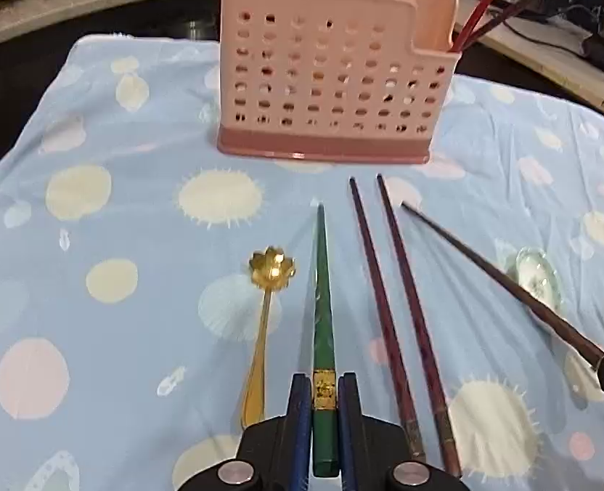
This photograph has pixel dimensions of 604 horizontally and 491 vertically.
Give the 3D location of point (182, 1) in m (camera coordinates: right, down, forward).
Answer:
(-0.212, -0.428, 0.682)

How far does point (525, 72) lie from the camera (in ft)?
2.187

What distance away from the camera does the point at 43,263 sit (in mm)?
257

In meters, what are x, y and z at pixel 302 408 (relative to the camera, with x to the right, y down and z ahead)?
(0.000, 0.039, 0.103)

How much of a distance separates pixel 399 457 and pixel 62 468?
173 millimetres

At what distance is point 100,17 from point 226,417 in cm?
62.0

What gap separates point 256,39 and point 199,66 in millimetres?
161

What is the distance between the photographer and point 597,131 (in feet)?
1.547

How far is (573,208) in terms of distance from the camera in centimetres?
36.3

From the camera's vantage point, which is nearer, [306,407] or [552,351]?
[306,407]

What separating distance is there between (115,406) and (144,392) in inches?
0.68

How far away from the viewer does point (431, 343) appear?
249 millimetres

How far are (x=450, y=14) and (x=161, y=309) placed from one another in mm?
318

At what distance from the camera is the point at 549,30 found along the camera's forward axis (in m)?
0.846

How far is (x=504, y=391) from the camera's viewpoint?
0.231 meters

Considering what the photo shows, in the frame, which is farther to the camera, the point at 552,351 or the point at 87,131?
the point at 87,131

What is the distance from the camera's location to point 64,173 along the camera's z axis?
31.5 centimetres

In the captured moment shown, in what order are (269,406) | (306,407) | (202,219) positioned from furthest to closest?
(202,219) → (269,406) → (306,407)

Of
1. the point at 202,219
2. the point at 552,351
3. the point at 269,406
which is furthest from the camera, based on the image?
the point at 202,219

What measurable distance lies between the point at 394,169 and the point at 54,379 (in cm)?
29.8

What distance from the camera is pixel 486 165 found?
1.286 ft

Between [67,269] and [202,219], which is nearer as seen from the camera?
[67,269]

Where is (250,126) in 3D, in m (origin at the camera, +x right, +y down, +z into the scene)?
(-0.041, -0.096, 0.349)
